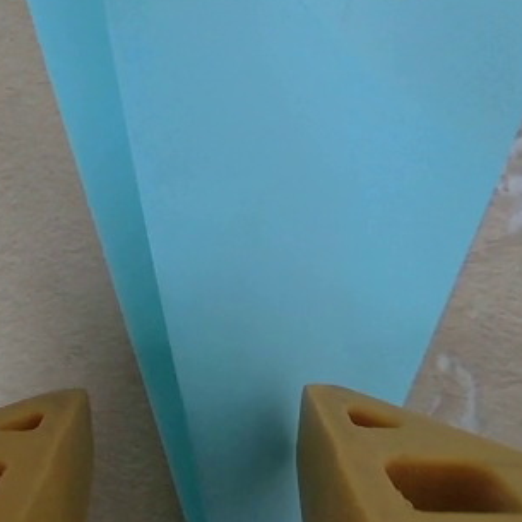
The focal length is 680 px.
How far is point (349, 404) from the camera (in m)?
0.084
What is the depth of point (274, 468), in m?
0.109
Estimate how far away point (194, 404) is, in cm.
10.9
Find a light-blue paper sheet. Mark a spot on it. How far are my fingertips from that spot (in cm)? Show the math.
Where the fingertips would meet: pixel (197, 418), depth ≈ 9.4 cm
Light-blue paper sheet: pixel (302, 24), depth ≈ 11.9 cm
Ahead = object depth - fingertip depth = 11.9 - 9.4 = 2.5 cm
Right of the fingertips ≈ 1.9 cm
Down from the fingertips ≈ -6.0 cm
Distance = sqrt(ahead^2 + right^2 + down^2) = sqrt(2.5^2 + 1.9^2 + (-6.0)^2) = 6.8 cm
